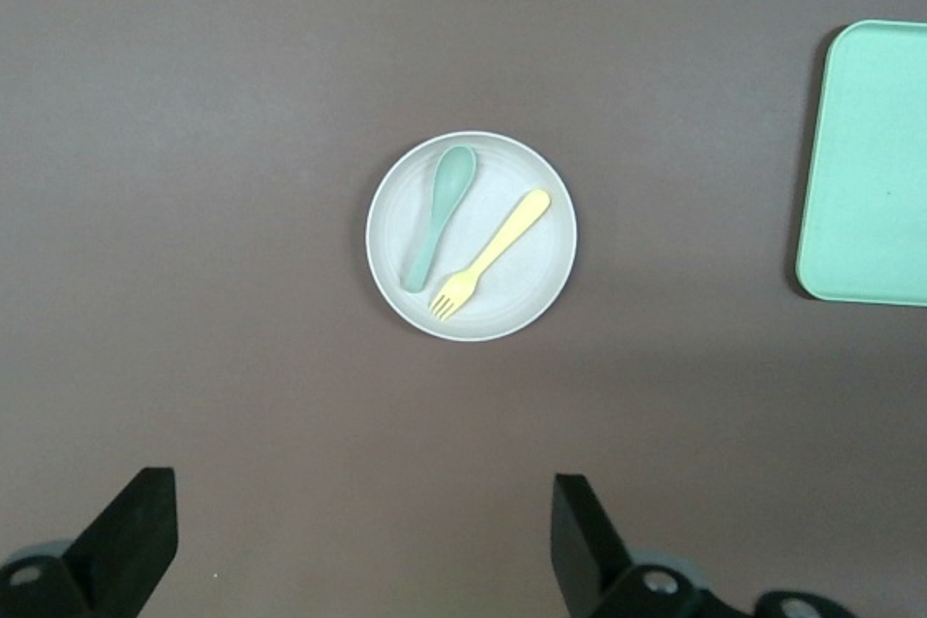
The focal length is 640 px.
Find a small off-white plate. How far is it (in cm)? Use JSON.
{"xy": [519, 287], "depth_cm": 62.8}
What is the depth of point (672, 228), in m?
0.629
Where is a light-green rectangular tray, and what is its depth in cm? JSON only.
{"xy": [863, 241], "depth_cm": 62.3}
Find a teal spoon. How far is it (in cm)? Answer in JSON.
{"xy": [456, 167], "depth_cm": 60.2}
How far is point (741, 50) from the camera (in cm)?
60.8
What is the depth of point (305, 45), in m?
0.608
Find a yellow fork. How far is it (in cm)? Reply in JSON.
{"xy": [456, 290], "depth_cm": 62.2}
